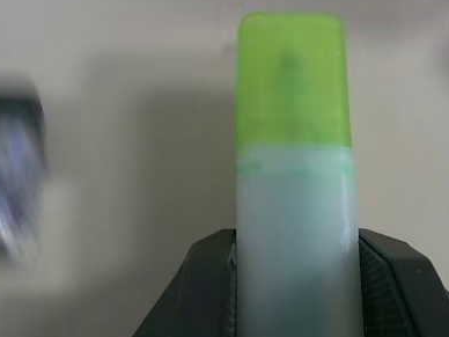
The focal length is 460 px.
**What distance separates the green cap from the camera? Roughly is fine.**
0.10 m

